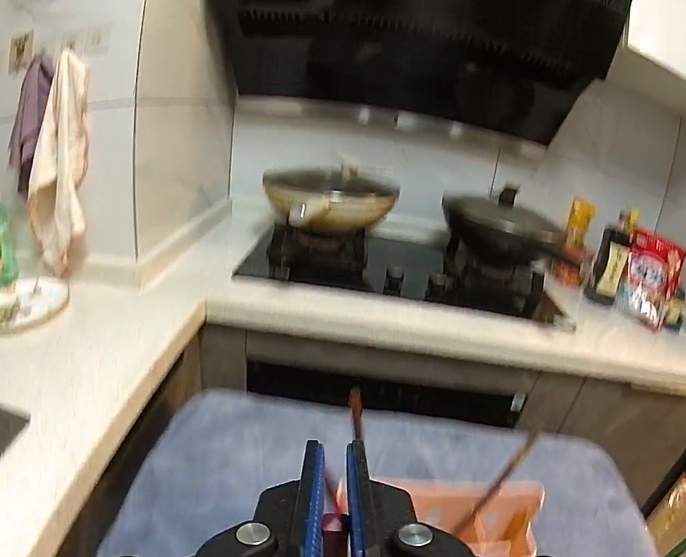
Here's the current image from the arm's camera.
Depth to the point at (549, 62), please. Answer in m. 0.790 m from the camera.
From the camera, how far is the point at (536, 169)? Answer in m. The camera is 1.182 m from the point at (536, 169).
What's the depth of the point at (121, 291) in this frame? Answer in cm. Its depth is about 73.7 cm.
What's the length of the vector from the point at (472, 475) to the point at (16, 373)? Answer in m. roughly 0.673 m
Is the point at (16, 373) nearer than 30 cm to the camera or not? nope
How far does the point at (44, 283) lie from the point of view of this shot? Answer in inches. About 27.4 in.
